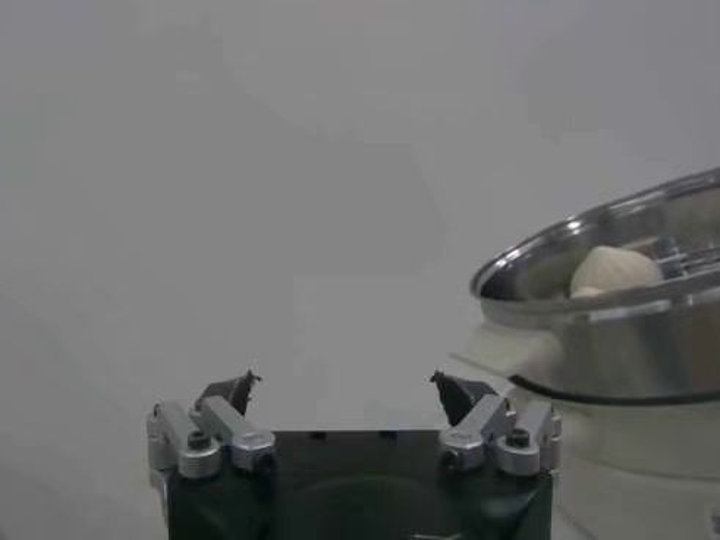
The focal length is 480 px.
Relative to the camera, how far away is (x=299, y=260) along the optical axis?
62.9 centimetres

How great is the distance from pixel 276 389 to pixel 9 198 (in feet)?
1.32

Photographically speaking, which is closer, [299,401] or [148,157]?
[148,157]

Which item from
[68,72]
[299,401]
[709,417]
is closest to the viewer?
[709,417]

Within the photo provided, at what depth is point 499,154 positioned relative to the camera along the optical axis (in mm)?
671

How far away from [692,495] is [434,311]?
0.40 meters

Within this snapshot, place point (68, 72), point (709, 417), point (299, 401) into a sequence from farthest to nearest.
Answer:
1. point (299, 401)
2. point (68, 72)
3. point (709, 417)

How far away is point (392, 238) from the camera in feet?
2.15

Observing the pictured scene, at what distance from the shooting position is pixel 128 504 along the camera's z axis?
611 millimetres

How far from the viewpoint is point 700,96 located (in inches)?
27.99

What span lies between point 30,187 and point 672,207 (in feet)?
2.27

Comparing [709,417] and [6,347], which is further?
[6,347]

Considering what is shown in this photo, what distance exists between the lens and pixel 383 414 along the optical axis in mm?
683

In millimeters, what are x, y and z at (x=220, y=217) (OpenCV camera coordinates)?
(-177, -66, 599)

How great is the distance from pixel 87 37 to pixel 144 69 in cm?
7.1

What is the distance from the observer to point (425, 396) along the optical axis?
0.69 meters

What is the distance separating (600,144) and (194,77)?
55.0 cm

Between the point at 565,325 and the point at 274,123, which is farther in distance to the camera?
the point at 274,123

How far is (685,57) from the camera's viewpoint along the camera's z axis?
70.1 centimetres

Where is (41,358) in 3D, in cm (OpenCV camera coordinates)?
(-39.6, 11.0, 56.4)

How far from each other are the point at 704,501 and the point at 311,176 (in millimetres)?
489

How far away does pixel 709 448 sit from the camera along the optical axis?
0.28 meters

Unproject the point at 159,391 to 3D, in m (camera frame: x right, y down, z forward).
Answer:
(-0.261, 0.157, 0.604)
